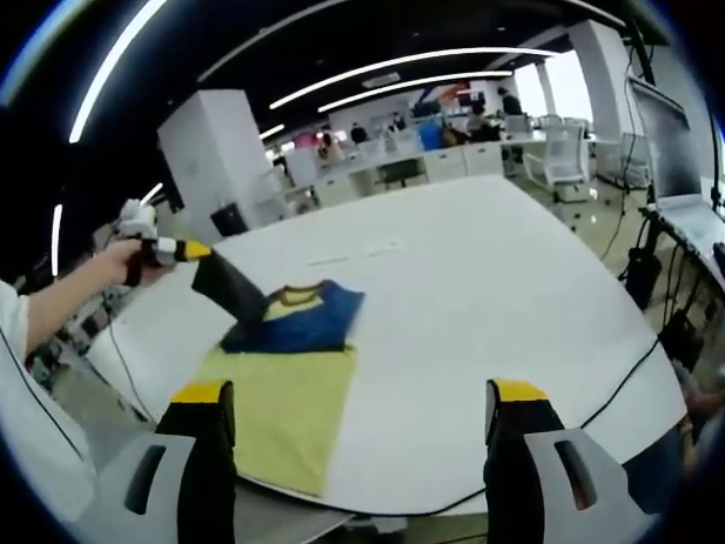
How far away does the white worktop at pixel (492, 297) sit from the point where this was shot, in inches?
15.3 in.
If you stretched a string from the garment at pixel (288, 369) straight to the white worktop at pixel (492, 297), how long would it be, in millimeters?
372 mm.
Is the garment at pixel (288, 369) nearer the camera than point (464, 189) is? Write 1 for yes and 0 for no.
1
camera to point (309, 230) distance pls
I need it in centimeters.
102.6 cm.
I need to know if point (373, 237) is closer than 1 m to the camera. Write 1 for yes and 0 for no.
1
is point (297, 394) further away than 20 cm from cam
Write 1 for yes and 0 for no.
1
